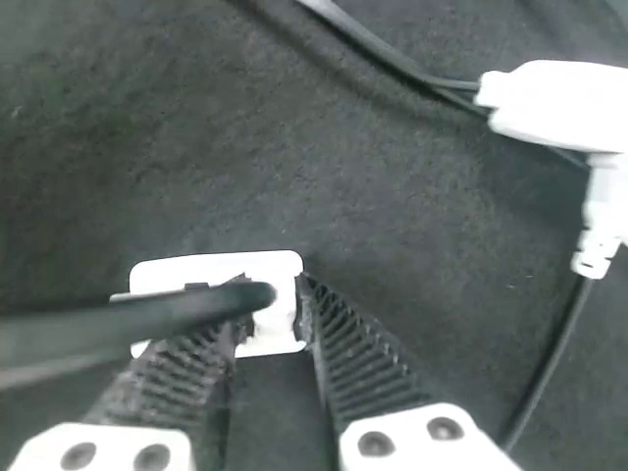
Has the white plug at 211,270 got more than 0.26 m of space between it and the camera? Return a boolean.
false
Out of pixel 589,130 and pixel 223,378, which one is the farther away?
pixel 589,130
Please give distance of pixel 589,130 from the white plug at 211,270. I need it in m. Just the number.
0.109
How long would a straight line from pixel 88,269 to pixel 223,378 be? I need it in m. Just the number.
0.066
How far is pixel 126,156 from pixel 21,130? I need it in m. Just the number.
0.031
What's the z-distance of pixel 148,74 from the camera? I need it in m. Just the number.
0.133
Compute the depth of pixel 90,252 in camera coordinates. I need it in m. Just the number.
0.133
